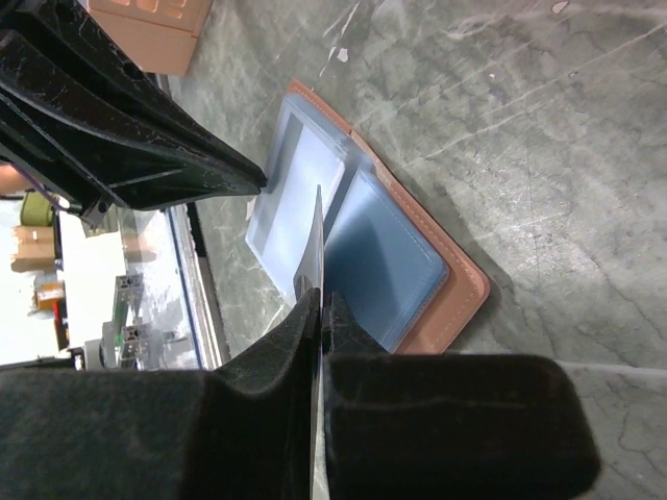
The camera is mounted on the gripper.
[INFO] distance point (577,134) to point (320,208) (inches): 4.1
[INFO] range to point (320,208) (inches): 7.2
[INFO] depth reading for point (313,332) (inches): 4.0
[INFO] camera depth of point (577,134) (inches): 4.3
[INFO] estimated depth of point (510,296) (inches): 5.1
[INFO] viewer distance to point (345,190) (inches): 7.1
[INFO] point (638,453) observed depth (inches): 4.0
